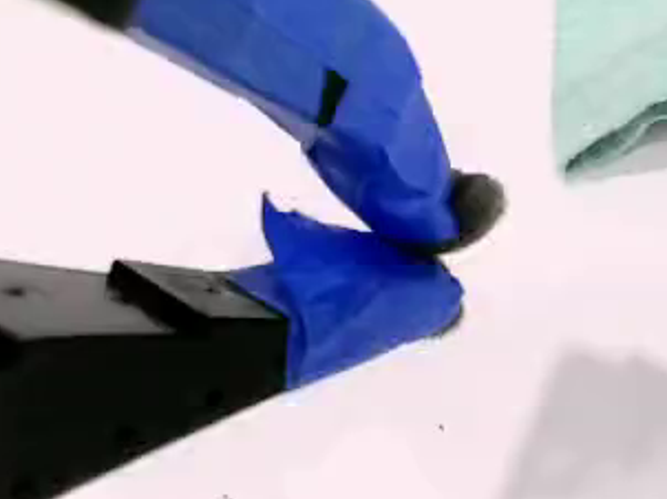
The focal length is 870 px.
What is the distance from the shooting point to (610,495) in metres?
0.150

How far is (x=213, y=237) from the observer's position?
21.6 centimetres

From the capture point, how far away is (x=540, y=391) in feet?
0.524

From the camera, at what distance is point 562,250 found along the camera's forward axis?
0.158 meters

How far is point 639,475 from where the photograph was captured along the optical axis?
146 mm

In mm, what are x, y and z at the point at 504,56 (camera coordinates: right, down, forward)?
(33, -37, 169)

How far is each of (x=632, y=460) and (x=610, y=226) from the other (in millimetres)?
42

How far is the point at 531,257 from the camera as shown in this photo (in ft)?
0.530

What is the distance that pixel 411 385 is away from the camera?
0.178 metres

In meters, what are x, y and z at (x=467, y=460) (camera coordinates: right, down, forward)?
(0.026, 0.042, 0.170)

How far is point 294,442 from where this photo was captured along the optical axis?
0.655ft

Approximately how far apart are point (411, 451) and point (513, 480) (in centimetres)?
2.4

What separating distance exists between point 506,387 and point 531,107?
0.176ft

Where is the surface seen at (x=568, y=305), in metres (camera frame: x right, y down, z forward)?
(0.043, 0.010, 0.156)

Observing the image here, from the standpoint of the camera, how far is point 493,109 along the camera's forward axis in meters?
0.170
